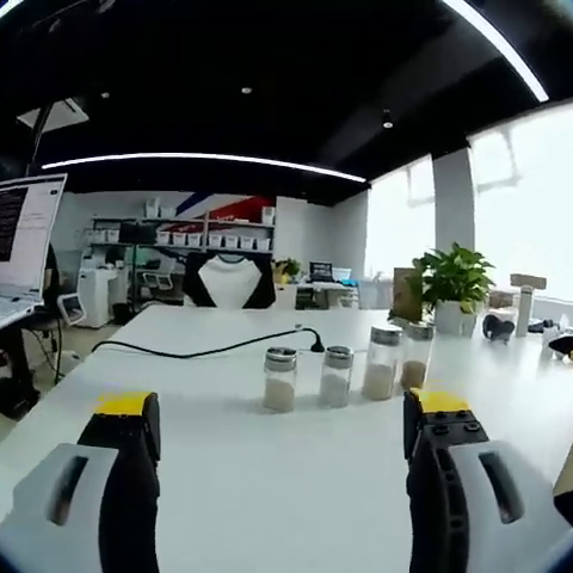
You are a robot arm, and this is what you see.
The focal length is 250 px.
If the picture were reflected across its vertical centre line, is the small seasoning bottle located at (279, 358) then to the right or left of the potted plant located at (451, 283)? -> Right.
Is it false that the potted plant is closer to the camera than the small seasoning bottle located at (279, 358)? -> Yes.
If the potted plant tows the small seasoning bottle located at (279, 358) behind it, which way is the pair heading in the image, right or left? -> Right.
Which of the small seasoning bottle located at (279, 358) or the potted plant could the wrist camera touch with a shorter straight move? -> The small seasoning bottle.
